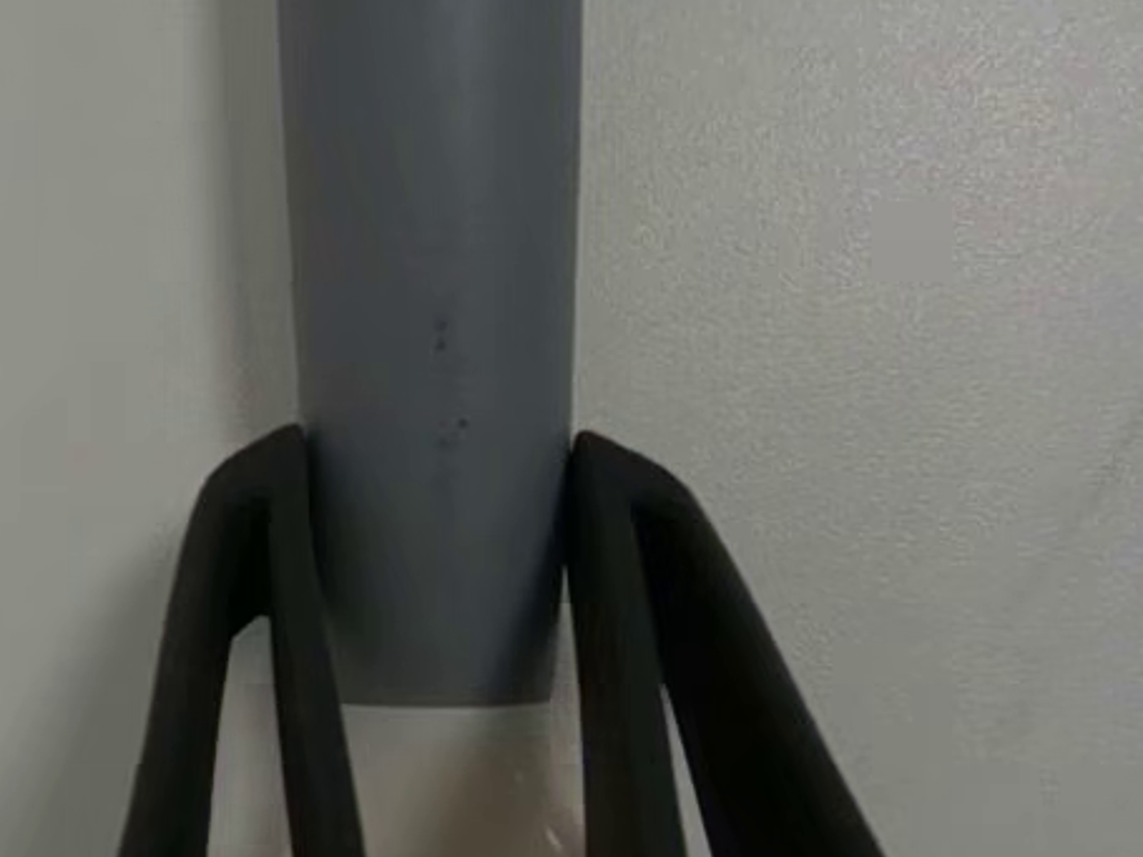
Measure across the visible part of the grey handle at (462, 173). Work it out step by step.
Physical size ≈ 2.2 cm
Endpoints: (285, 173), (579, 173)
Size in the image = 579 - 285 = 294 px
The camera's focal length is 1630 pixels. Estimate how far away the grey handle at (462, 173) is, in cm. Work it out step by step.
Depth = focal length * physical size / size in the image = 1630 * 2.2 / 294 = 12.2 cm
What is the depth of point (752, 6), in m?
0.143
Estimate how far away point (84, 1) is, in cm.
14.4
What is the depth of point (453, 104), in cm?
11.5
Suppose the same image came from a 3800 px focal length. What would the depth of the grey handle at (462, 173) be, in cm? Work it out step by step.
Depth = focal length * physical size / size in the image = 3800 * 2.2 / 294 = 28.4 cm
